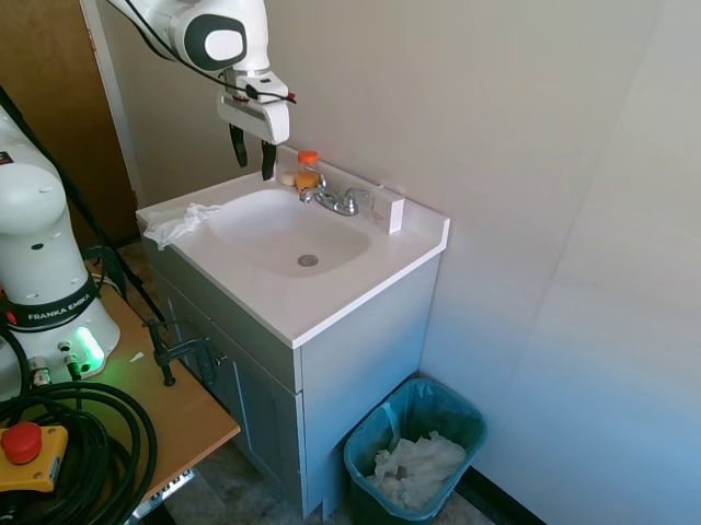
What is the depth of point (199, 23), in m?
0.668
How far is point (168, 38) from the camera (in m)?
0.704
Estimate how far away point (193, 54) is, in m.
0.687
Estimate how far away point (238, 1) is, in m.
0.709
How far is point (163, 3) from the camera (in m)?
0.717
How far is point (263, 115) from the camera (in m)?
0.812
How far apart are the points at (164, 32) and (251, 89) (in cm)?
15.8
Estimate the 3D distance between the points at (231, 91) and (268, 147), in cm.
12.1
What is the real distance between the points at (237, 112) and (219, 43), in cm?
17.8
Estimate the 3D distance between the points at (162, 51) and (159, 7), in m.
0.068
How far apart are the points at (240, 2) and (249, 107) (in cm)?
17.9
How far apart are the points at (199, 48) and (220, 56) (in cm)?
3.5
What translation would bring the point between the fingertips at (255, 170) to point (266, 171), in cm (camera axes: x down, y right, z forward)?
1.1, 3.2, -4.1
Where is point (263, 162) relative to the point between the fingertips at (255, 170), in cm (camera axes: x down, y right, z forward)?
-0.4, 2.8, -5.4
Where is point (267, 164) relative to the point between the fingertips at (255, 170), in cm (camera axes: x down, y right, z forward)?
0.0, 3.6, -5.1
